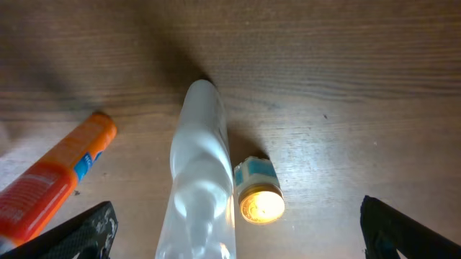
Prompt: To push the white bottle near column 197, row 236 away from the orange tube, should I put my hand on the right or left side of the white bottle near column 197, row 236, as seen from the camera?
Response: left

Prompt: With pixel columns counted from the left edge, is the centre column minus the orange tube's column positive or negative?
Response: positive

